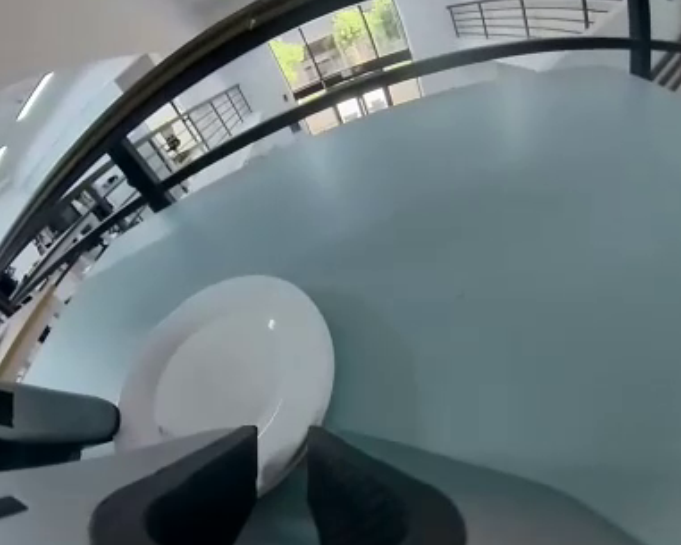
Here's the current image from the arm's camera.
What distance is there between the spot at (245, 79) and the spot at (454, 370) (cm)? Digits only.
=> 758.5
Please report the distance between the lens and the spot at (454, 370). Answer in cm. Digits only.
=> 12.4
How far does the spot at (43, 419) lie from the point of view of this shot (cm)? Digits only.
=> 7.2
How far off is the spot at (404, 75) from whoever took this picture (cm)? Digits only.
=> 52.4
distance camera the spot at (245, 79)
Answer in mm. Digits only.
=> 5590
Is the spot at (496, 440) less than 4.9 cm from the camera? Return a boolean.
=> false
